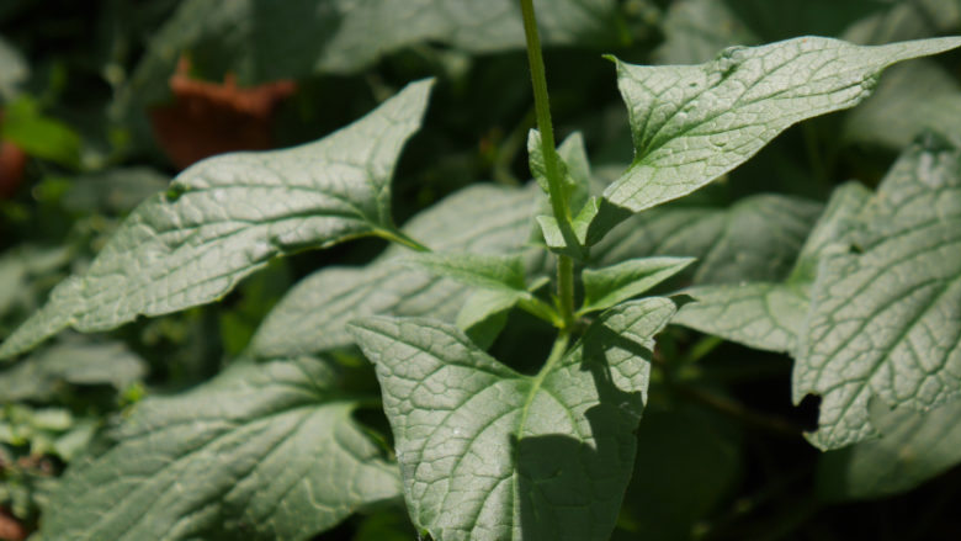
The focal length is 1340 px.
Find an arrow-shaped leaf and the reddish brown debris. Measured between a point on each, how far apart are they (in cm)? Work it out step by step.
Arrow-shaped leaf: at (738, 107), depth: about 22.4 cm
Reddish brown debris: at (216, 116), depth: about 38.5 cm
Gap in the image plane: about 13.9 cm
Depth gap = 38.5 - 22.4 = 16.1 cm
Distance = sqrt(gap in the image plane^2 + depth gap^2) = sqrt(13.9^2 + 16.1^2) = 21.3 cm
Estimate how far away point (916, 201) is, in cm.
27.8
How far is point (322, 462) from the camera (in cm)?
27.6
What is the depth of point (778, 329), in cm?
26.6
